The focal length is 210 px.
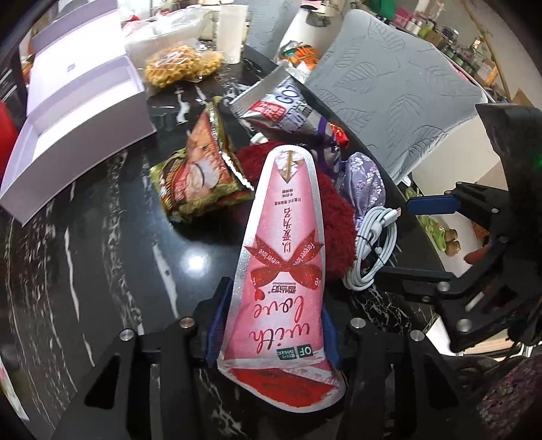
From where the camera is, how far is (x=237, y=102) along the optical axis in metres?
0.11

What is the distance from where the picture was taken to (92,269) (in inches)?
4.87

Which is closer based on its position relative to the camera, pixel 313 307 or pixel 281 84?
pixel 313 307

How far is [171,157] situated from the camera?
14.6 cm

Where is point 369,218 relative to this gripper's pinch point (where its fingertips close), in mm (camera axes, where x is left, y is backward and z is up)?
(-76, -14, 43)

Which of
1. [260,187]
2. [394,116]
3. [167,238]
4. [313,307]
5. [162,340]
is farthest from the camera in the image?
[394,116]

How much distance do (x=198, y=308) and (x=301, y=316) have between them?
4.7 centimetres

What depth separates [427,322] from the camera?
15.3 centimetres

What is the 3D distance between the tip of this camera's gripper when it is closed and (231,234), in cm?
5.2

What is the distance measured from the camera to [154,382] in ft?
0.33

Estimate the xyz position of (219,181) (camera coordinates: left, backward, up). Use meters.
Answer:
(0.029, -0.114, 0.027)

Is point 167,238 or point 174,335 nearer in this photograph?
point 174,335

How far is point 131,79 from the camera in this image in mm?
230

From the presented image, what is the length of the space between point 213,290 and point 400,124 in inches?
18.73

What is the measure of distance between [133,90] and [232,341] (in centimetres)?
36.7

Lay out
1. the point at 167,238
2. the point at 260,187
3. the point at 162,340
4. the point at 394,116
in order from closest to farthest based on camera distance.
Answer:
the point at 162,340 → the point at 260,187 → the point at 167,238 → the point at 394,116

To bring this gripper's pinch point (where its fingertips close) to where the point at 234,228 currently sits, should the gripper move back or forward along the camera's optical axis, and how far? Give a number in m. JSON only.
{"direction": "forward", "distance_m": 0.031}

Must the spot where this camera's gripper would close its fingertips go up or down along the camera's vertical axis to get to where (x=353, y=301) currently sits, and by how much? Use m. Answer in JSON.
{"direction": "down", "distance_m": 0.024}

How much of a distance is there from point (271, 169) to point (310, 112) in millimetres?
51

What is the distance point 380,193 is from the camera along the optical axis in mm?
153

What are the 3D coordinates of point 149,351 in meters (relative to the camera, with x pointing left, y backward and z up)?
(0.047, -0.061, -0.048)

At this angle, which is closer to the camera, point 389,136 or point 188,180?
point 188,180

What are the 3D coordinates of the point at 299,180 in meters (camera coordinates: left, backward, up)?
(-0.016, -0.107, 0.026)

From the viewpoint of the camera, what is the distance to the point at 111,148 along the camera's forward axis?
0.16 metres

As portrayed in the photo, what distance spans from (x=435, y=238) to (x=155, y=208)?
1.57 meters

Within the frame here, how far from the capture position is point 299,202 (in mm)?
103

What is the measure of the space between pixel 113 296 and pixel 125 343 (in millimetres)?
91
